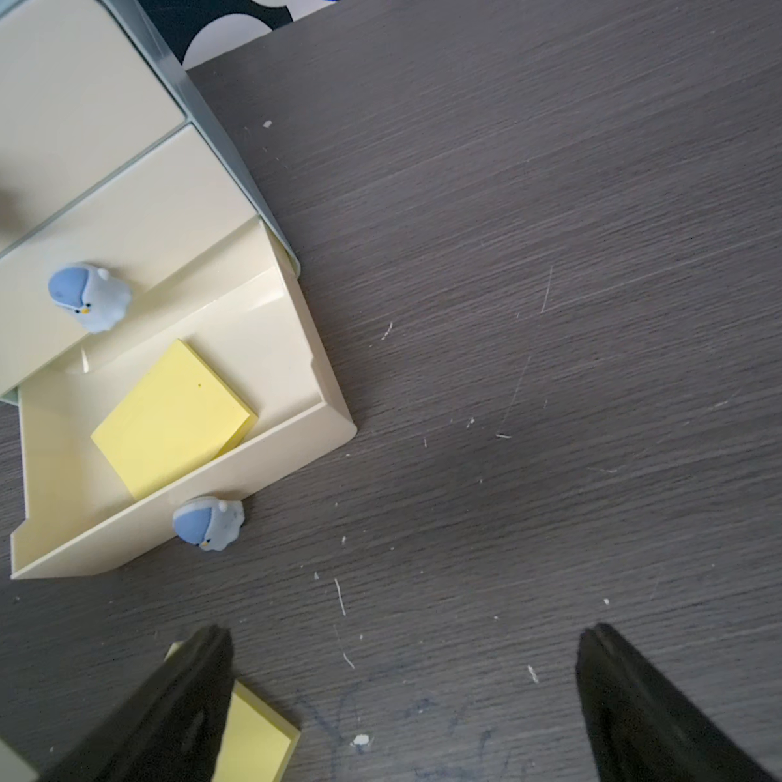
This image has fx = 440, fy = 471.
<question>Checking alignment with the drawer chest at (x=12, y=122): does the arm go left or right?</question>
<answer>left</answer>
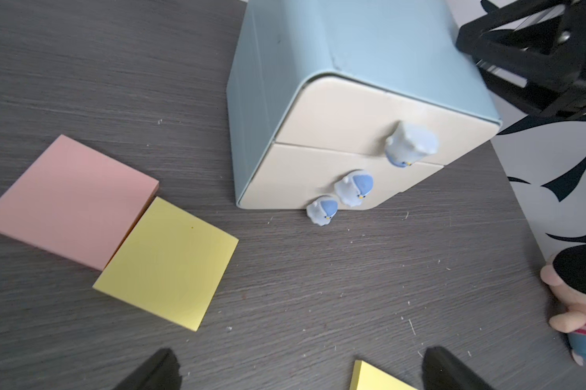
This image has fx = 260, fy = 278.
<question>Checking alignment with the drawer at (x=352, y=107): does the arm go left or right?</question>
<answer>right</answer>
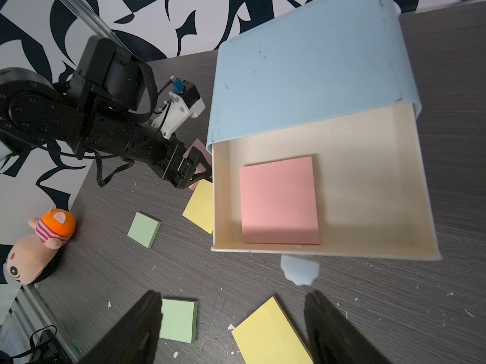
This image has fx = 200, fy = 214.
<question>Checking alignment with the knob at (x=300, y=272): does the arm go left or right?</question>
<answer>right</answer>
